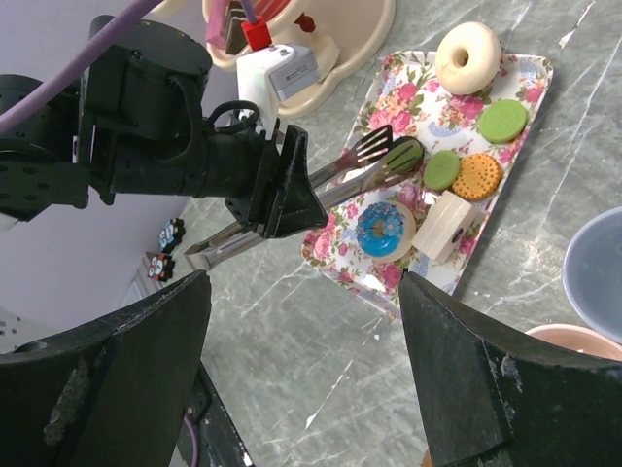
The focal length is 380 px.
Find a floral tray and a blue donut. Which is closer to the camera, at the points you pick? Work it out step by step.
Floral tray: at (406, 97), depth: about 47.4 cm
Blue donut: at (383, 219), depth: about 42.1 cm
Depths: 42.1 < 47.4
Closer to the camera: blue donut
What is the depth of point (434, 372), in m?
0.103
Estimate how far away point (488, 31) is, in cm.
37.0
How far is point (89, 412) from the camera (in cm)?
7.2
